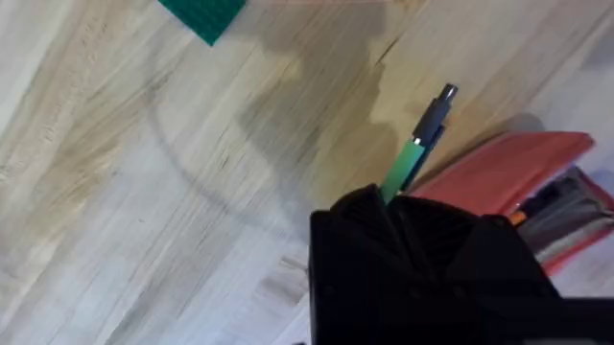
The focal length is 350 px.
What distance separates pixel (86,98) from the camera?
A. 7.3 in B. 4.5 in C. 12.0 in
C. 12.0 in
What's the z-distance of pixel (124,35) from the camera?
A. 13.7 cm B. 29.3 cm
B. 29.3 cm
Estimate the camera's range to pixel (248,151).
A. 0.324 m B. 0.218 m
A. 0.324 m
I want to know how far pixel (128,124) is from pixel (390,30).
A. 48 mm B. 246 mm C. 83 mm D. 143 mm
B. 246 mm
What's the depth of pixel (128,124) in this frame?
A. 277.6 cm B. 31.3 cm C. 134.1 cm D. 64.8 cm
B. 31.3 cm
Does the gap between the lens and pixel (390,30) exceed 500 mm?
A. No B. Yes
A. No
